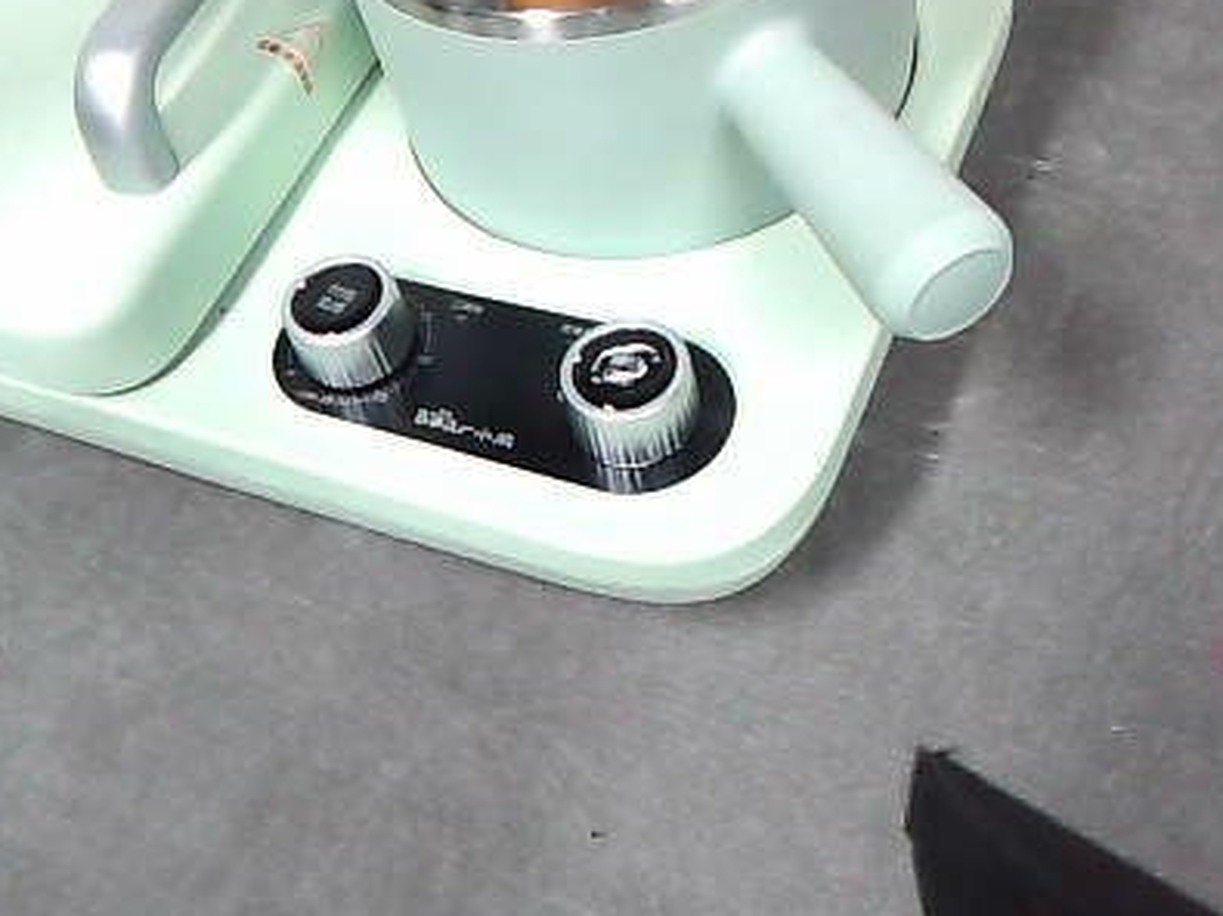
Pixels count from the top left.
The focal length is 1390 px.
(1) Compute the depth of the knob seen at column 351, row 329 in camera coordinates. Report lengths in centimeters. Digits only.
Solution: 38.1
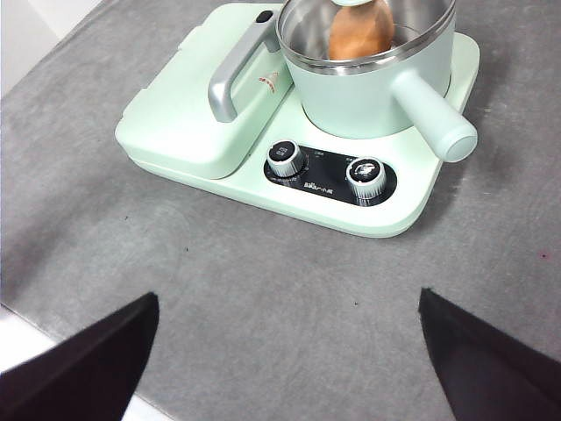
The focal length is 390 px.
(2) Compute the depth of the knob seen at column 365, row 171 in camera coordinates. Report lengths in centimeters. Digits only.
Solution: 34.7
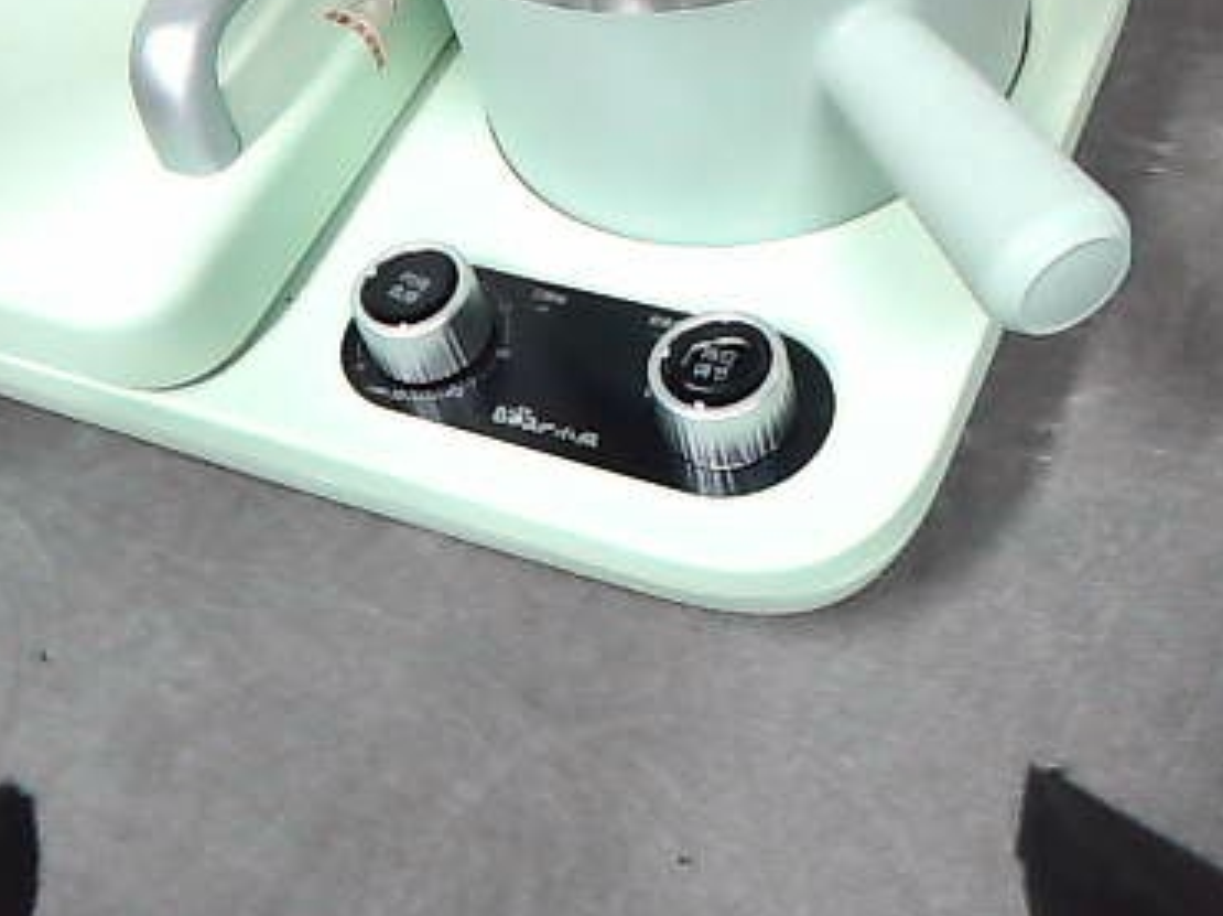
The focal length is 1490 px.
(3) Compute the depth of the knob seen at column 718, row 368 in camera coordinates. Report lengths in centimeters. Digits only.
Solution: 35.1
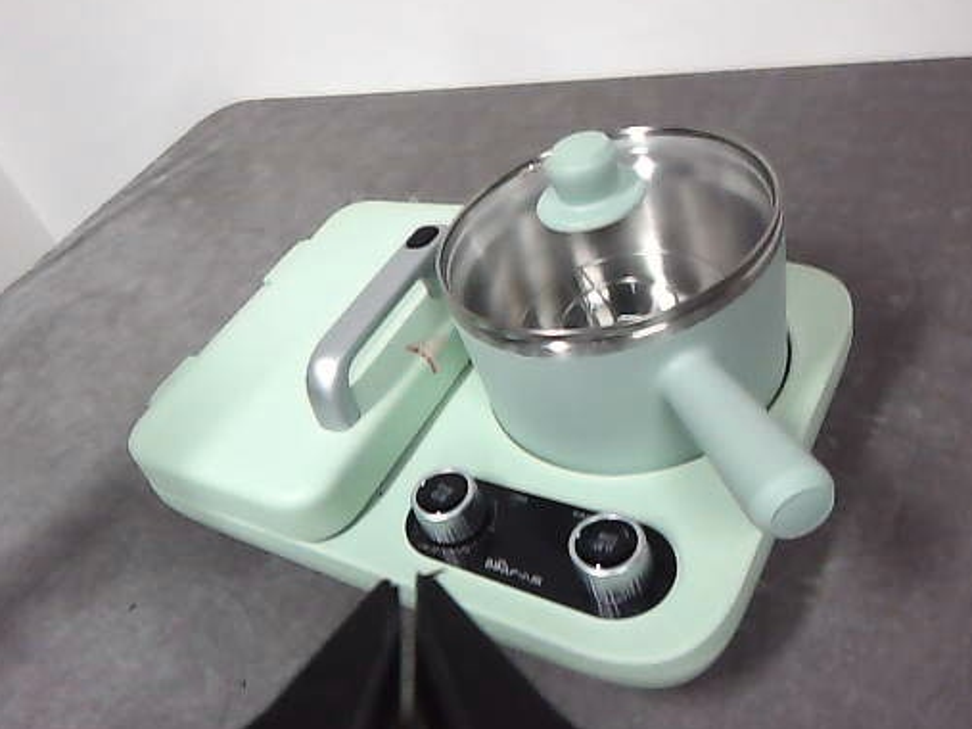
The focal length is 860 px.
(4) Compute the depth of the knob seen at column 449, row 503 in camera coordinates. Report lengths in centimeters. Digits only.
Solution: 41.5
